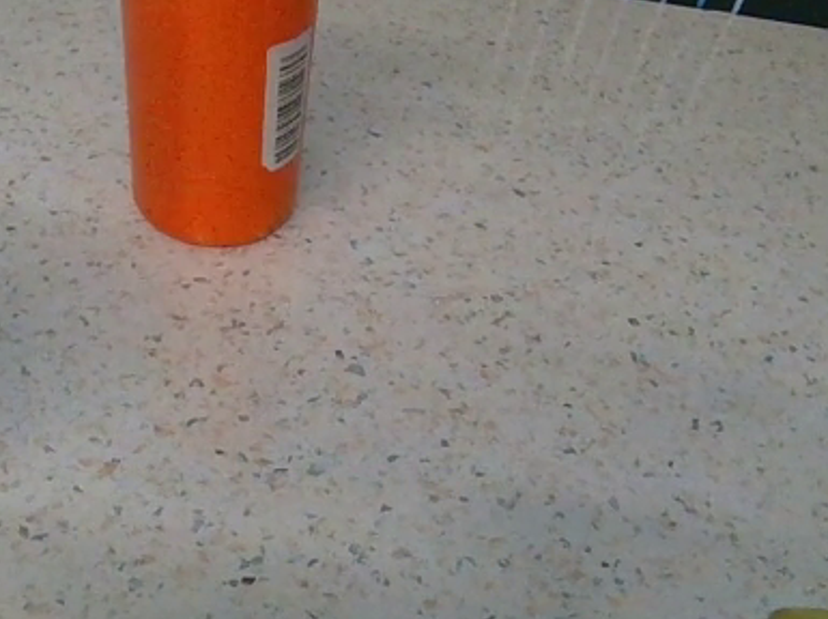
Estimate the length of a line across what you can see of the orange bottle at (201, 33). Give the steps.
Physical size ≈ 4.9 cm
Opposite edges: (123, 33), (312, 33)
Apparent size = 312 - 123 = 189 px
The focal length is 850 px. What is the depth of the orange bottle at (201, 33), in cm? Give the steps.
Distance from the camera = focal length * physical size / apparent size = 850 * 4.9 / 189 = 22.0 cm
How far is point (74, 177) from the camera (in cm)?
27.6
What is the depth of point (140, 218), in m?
0.27
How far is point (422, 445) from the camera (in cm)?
21.6
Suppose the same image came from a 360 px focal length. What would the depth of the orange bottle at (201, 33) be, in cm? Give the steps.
Distance from the camera = focal length * physical size / apparent size = 360 * 4.9 / 189 = 9.3 cm
